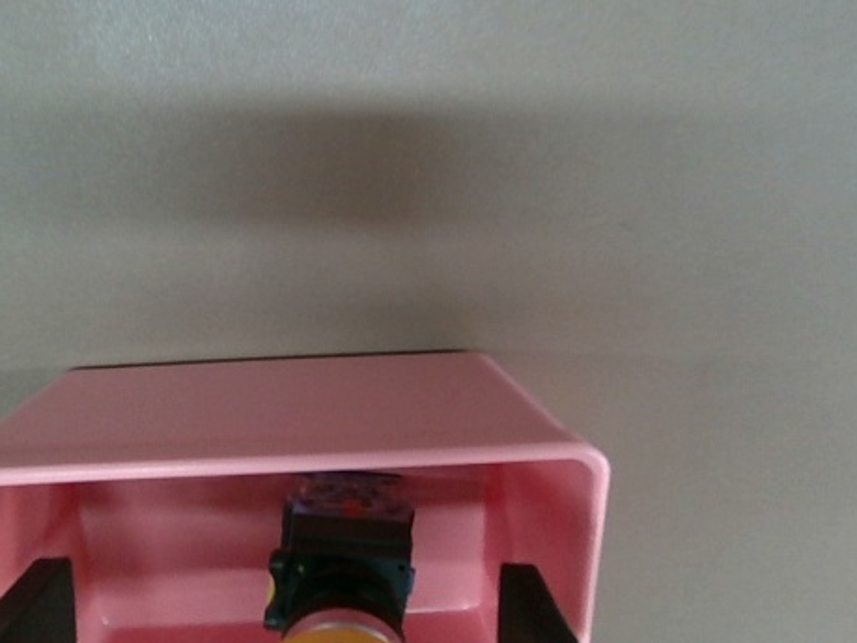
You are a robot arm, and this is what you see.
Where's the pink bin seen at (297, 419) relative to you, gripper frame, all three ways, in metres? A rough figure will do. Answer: The fingertips need to go 0.00 meters right, 0.04 meters up and 0.00 meters forward.
